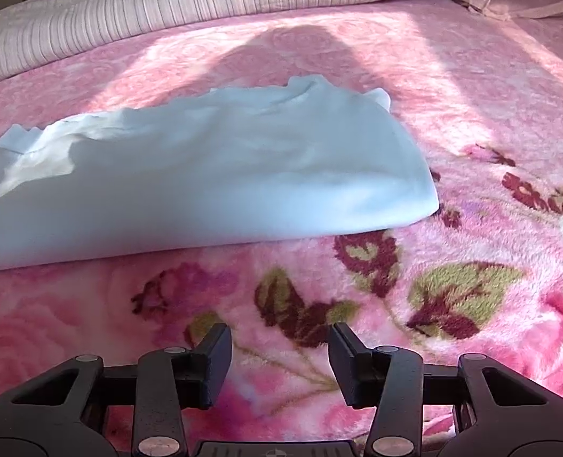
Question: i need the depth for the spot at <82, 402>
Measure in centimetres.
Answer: 6.5 cm

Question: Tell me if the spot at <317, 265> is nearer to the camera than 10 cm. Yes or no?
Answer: no

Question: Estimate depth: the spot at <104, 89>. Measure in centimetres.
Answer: 56.0 cm

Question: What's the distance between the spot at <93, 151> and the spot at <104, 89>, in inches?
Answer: 11.6 in

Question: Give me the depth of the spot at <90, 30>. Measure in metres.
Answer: 0.722 m

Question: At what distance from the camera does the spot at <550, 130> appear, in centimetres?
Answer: 35.6 cm

